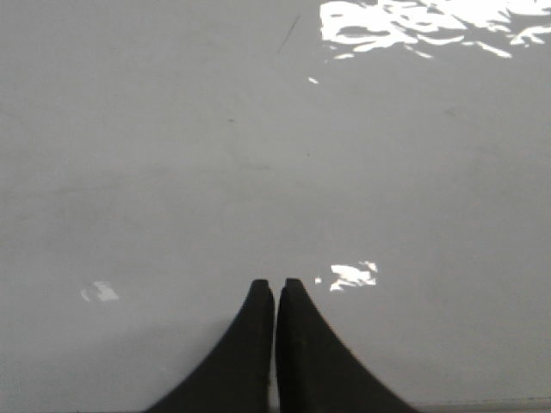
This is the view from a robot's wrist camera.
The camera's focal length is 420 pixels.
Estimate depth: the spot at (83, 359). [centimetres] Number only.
16.2
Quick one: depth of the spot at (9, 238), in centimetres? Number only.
16.7
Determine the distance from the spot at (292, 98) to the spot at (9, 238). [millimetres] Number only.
123
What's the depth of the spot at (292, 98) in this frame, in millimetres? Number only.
165
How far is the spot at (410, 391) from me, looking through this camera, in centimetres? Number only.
15.2
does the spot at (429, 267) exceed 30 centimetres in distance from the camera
No
